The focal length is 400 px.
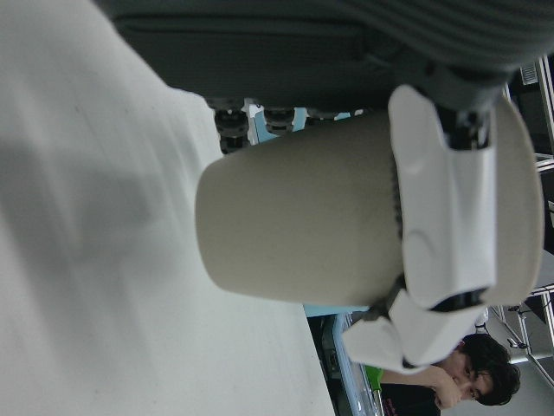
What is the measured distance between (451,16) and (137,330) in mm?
170

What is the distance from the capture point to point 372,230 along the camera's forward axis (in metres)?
0.10

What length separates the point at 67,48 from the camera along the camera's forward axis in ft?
0.60

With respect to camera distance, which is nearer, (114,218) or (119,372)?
(119,372)

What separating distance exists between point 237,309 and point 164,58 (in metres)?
0.24

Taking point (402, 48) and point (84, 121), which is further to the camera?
point (84, 121)

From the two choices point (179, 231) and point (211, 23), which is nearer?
point (211, 23)

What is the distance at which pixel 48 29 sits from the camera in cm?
17.3

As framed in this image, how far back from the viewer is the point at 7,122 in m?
0.14

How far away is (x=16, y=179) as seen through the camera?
0.14m

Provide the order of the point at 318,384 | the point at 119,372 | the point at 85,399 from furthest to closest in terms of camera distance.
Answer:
the point at 318,384 > the point at 119,372 > the point at 85,399

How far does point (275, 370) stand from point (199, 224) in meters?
0.26

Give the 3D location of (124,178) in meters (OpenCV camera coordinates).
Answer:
(-0.077, -0.014, 0.199)

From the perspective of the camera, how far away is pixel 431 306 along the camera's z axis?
8.6 cm

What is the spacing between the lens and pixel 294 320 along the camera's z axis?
0.46 meters

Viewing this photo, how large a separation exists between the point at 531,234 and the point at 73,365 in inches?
5.76

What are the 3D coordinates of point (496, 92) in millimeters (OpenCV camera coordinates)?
(39, -20, 71)

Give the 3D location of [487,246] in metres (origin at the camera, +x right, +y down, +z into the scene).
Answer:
(0.042, 0.008, 0.080)

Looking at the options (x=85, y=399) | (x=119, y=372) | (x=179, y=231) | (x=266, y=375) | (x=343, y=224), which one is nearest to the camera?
(x=343, y=224)

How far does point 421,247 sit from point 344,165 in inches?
1.29

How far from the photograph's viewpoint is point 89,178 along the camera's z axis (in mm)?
173

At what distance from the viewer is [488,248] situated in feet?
0.26

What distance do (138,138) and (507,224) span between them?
0.621 feet
